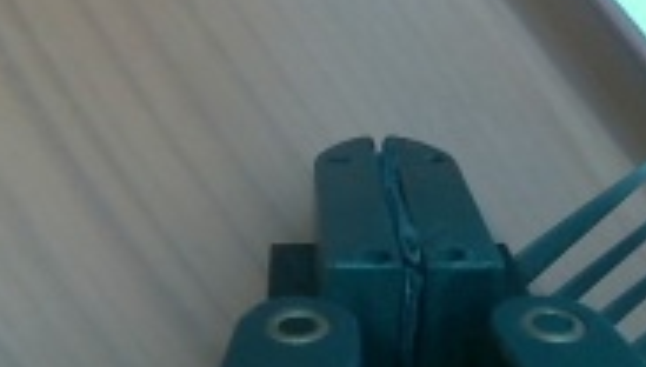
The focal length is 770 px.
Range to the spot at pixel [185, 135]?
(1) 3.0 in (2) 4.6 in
2
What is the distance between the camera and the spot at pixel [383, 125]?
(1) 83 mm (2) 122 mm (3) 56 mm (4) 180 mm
2
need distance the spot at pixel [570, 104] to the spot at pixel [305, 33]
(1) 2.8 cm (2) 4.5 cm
2
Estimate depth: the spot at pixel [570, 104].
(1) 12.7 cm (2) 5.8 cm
1
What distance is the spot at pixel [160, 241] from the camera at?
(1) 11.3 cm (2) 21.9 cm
1
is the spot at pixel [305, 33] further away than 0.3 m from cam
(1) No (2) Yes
1
